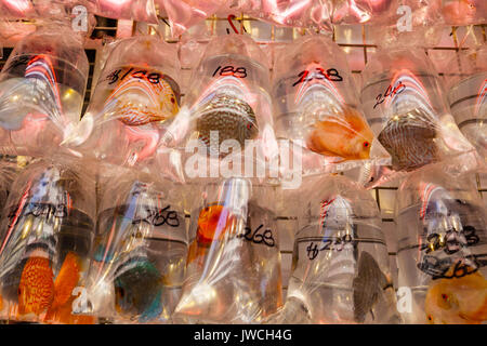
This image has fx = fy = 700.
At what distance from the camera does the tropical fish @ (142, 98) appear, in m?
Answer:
Approximately 1.107 m.
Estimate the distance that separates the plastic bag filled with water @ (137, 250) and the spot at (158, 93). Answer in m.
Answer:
Somewhere around 0.255 m.
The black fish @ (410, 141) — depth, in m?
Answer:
It's roughly 1.099 m from the lens.
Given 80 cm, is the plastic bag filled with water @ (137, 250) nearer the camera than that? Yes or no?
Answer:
No
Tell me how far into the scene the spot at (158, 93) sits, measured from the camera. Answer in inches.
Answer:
The spot at (158, 93) sits about 44.3 in away.
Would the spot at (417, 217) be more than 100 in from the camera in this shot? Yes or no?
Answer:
No
